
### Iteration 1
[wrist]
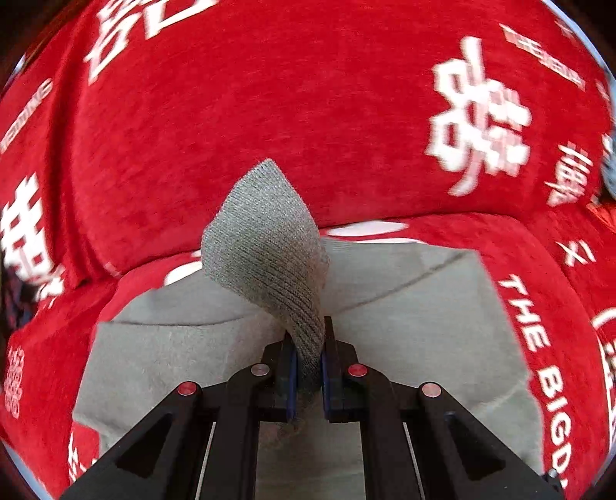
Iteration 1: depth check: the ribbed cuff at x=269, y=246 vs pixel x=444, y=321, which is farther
pixel x=444, y=321
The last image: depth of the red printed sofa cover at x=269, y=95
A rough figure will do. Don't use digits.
seventeen centimetres

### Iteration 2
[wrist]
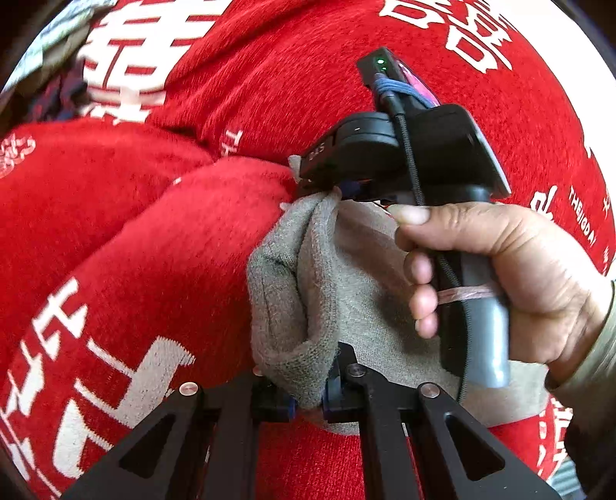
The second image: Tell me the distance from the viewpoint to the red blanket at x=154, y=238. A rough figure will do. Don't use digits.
sixteen centimetres
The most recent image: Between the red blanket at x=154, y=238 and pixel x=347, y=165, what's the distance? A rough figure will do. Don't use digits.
fifteen centimetres
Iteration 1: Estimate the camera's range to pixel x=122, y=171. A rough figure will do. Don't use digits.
nineteen centimetres
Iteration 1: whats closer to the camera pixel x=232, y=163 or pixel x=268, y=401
pixel x=268, y=401
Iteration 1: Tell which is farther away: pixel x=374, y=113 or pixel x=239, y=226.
pixel x=374, y=113
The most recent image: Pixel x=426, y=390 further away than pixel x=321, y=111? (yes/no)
no
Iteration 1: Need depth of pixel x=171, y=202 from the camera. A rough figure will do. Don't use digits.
twenty-two centimetres
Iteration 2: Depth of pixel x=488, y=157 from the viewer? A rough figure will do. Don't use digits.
seven centimetres
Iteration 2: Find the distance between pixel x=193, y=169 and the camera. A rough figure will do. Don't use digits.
twenty-eight centimetres
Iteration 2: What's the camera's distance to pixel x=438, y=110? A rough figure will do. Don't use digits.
seven centimetres
